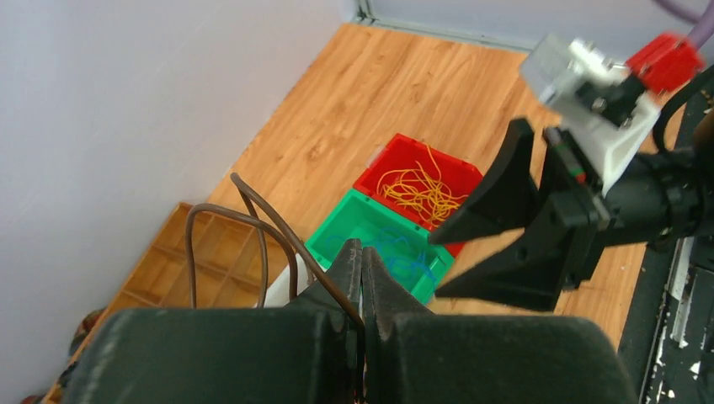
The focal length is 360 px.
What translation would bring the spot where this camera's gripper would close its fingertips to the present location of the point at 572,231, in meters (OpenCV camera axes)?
(0.109, -0.005, 0.039)

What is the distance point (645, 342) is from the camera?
44.7cm

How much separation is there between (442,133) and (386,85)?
175 mm

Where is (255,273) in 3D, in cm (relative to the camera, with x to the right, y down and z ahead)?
(-17.9, 11.3, 60.4)

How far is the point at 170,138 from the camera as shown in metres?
0.603

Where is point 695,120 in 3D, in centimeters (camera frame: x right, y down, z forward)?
(53.0, -13.5, 57.3)

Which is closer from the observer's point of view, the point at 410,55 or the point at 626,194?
the point at 626,194

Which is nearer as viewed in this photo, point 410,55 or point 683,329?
point 683,329

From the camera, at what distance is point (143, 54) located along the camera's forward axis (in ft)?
1.718

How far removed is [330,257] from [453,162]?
0.766 feet

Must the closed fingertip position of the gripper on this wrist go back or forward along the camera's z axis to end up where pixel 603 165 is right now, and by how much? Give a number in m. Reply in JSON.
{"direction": "forward", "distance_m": 0.039}

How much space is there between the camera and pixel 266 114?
774 mm

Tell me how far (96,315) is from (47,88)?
35.5 cm

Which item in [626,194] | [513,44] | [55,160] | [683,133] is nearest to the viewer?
[626,194]

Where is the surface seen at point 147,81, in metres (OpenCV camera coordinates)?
(-0.324, -0.187, 0.541)

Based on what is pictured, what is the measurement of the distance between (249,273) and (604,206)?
534 mm

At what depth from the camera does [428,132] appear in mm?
670

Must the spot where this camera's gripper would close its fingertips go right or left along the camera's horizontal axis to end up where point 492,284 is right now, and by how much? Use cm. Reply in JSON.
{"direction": "right", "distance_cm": 8.8}

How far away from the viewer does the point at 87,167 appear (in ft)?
1.679

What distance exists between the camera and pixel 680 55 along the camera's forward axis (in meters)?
0.146

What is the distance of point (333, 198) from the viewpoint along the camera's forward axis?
2.131 feet

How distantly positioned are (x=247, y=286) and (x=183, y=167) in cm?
24.7

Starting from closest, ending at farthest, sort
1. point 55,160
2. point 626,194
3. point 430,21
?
point 626,194, point 55,160, point 430,21

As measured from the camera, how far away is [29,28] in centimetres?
41.2

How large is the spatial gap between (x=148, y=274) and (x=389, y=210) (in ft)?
1.420

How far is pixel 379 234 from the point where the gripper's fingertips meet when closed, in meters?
0.443

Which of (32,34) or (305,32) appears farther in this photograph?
(305,32)
